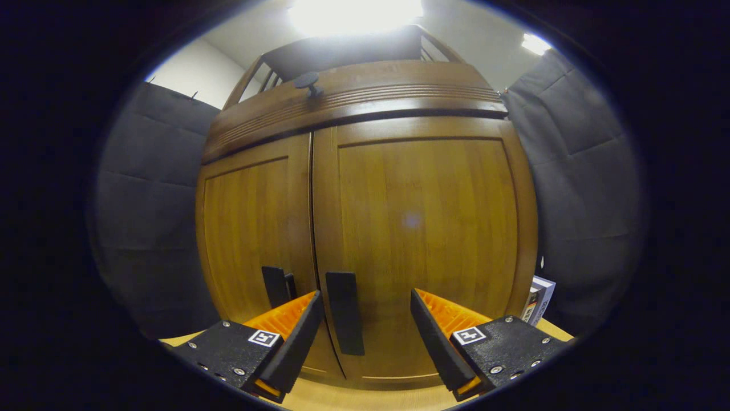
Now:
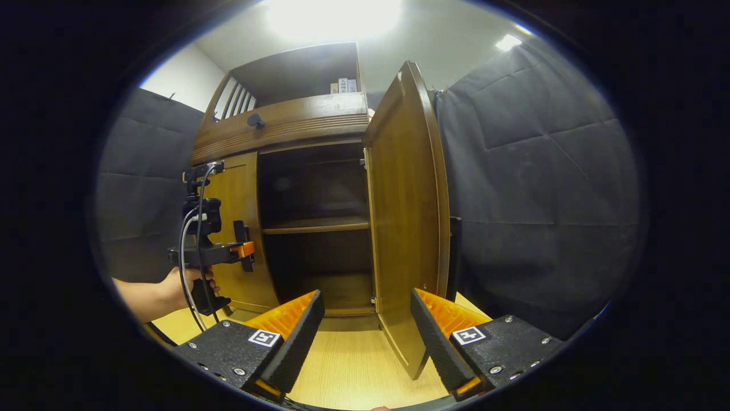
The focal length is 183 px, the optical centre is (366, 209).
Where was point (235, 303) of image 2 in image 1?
hidden
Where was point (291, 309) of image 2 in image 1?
on the gripper
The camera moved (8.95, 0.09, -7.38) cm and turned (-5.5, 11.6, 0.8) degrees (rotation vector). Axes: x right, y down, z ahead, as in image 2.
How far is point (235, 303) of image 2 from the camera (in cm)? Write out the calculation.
Same point in image 1: hidden, so can't triangulate
Estimated depth ≈ 38.9 cm
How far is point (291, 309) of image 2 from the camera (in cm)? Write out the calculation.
Same point in image 1: it moves with the camera, so can't triangulate
Estimated depth ≈ 10.5 cm
